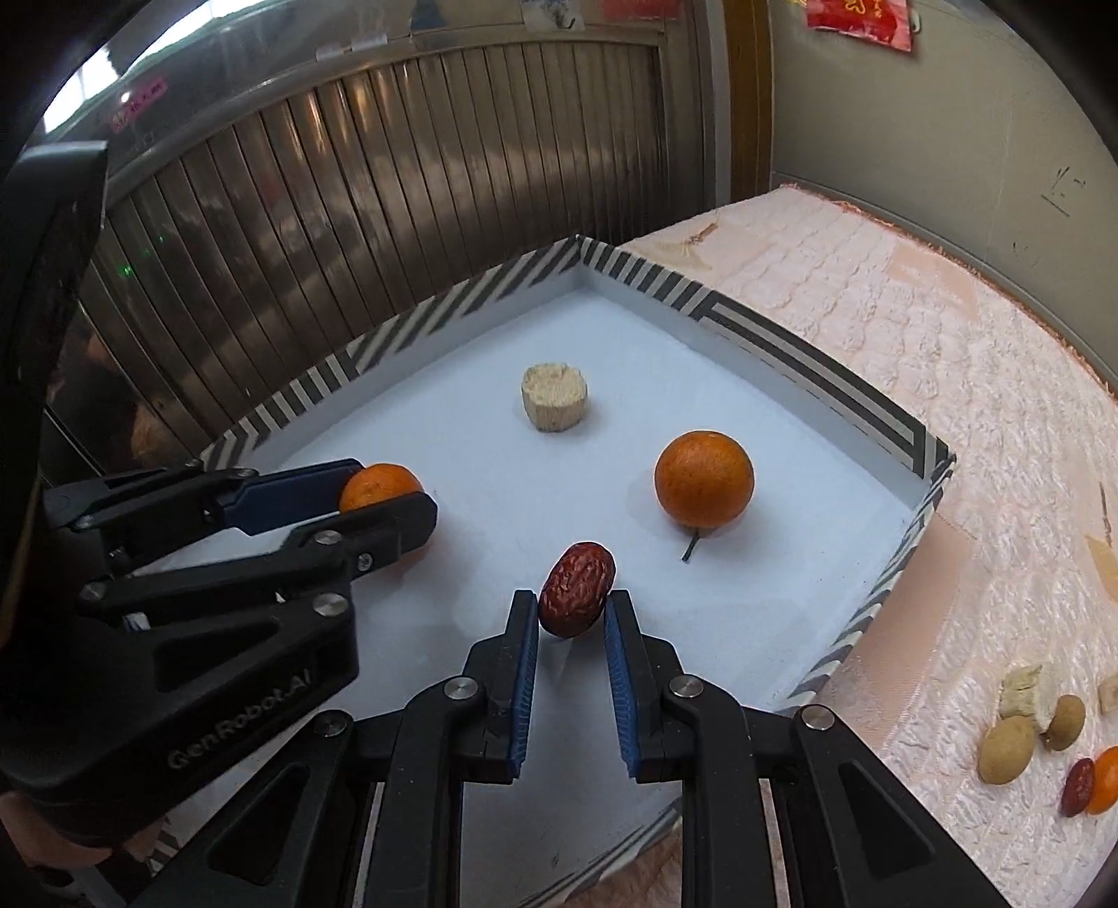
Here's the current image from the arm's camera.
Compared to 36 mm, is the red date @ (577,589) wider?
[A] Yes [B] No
B
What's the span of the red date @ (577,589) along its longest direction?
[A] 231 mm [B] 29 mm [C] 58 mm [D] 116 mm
B
